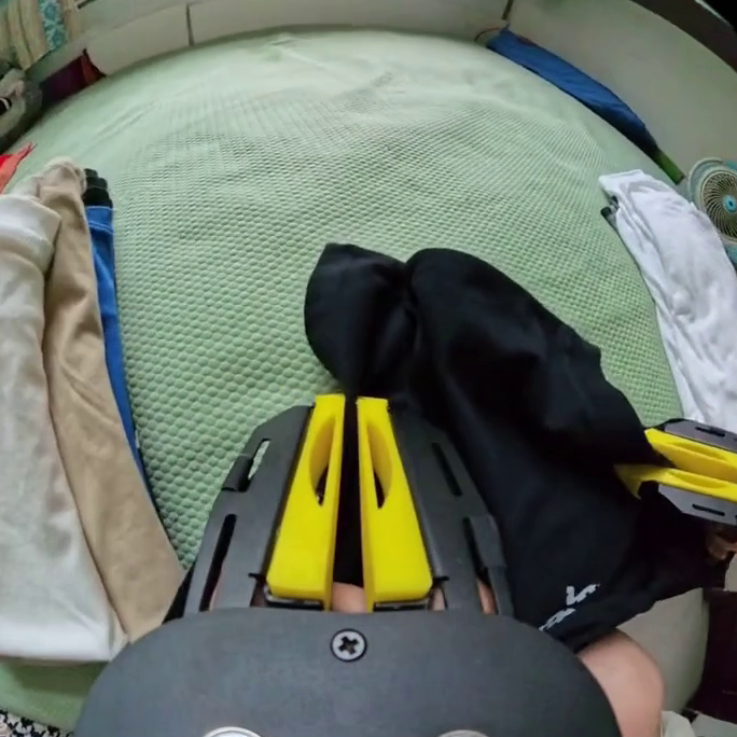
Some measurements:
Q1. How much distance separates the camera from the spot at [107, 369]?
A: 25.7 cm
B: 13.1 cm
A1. B

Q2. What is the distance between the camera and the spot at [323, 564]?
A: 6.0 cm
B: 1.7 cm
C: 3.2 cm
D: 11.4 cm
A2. A

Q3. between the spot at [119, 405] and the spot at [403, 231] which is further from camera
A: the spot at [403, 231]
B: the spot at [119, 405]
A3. A

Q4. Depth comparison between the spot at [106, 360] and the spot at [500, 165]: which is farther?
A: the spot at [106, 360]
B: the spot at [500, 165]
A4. B

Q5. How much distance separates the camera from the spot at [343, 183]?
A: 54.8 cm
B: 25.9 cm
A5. B

